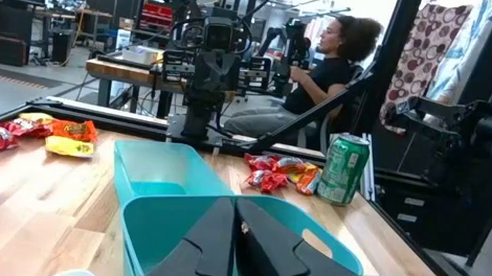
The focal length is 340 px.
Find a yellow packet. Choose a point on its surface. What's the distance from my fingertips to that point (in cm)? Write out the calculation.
Where the fingertips would meet: pixel (236, 214), depth ≈ 11.0 cm
Yellow packet: pixel (60, 145), depth ≈ 59.0 cm
Forward = object depth − fingertip depth = 59.0 − 11.0 = 48.0 cm
Right of the fingertips ≈ -26.3 cm
Down from the fingertips ≈ -3.6 cm
Total distance = √(forward² + right² + down²) = √(48.0² + (-26.3)² + (-3.6)²) = 54.9 cm
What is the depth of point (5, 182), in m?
0.464
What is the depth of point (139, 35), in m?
3.150
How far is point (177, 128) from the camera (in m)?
0.790
